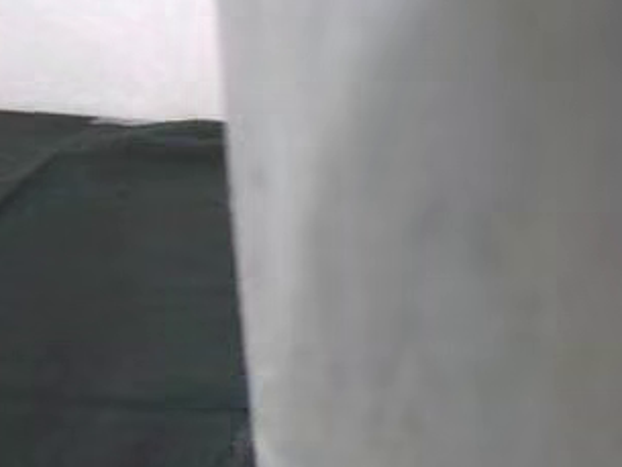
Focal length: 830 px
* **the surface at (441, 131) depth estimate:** 0.051 metres
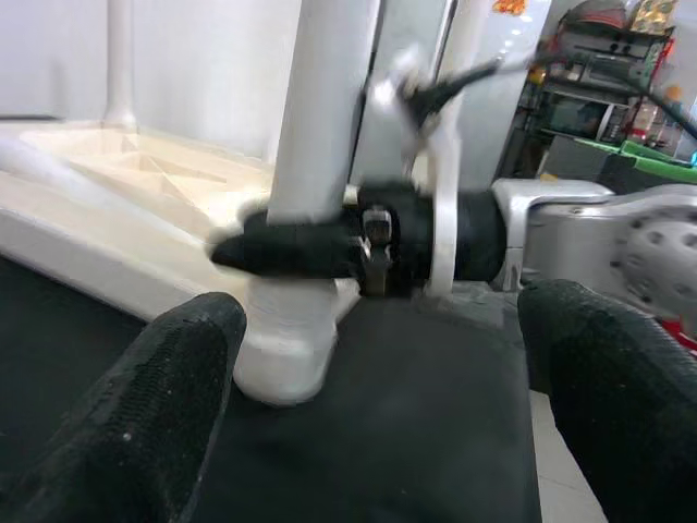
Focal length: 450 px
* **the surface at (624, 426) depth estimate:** 0.068 metres
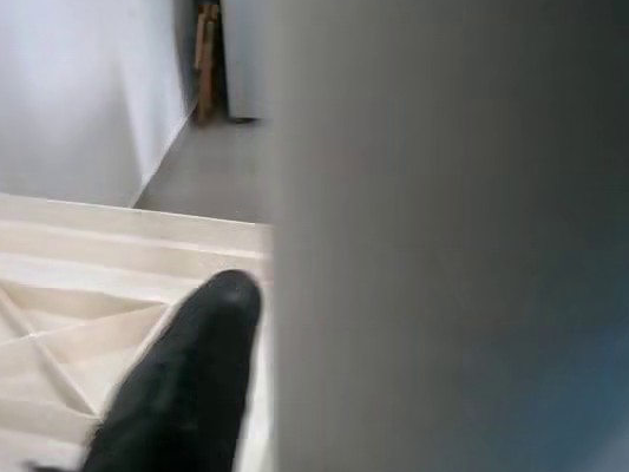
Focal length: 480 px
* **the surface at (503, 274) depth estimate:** 0.050 metres
